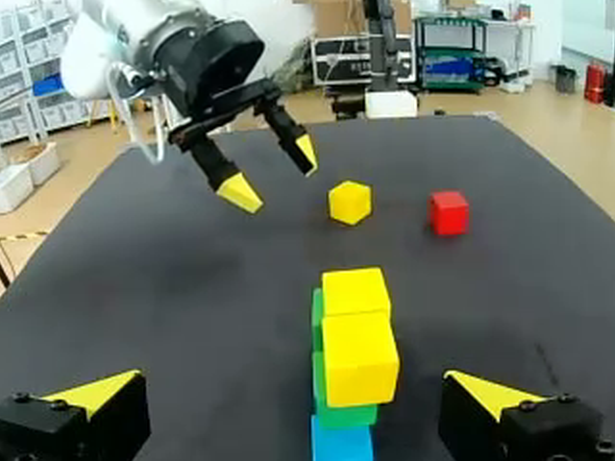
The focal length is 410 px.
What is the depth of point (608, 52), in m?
3.177
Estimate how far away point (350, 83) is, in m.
3.524
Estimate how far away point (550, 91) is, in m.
3.675
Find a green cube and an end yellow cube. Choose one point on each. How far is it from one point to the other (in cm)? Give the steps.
Green cube: pixel (331, 417), depth ~ 18.7 cm
End yellow cube: pixel (348, 289), depth ~ 19.4 cm
Difference across the image ~ 6.5 cm
Depth difference = 19.4 - 18.7 = 0.7 cm
Total distance = sqrt(difference across the image**2 + depth difference**2) = sqrt(6.5**2 + 0.7**2) = 6.5 cm
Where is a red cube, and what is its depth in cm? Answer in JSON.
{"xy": [446, 206], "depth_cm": 36.8}
